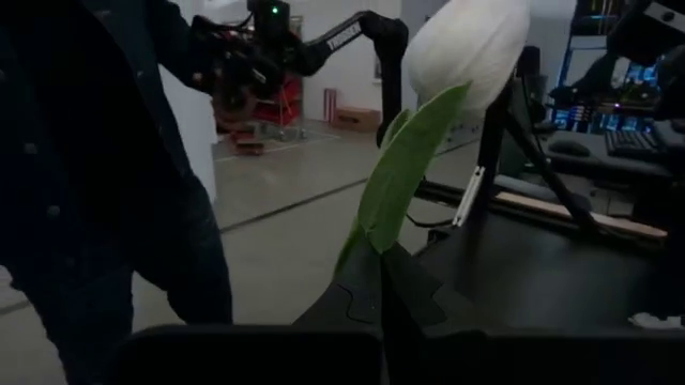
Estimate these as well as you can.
Am I right that the long leaf at pixel (401, 170) is closer to the camera than the point at (262, 299), or not? Write 1 for yes and 0 for no.

1

Please report the distance between the lens and the white bloom.

0.10 m

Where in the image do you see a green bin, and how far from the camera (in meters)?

I can't tell, because I don't see any green bin.

